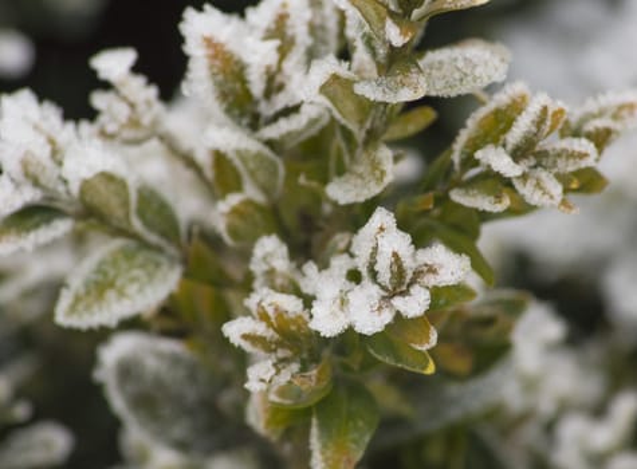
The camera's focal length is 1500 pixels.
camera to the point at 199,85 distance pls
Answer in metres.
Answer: 0.170 metres
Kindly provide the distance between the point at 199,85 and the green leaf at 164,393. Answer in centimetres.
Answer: 4.7 centimetres
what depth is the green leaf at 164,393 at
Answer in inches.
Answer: 7.8 inches
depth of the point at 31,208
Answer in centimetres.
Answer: 17.2 centimetres
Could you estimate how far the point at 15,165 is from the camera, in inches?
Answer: 6.6 inches
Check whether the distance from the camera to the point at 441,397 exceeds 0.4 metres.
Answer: no
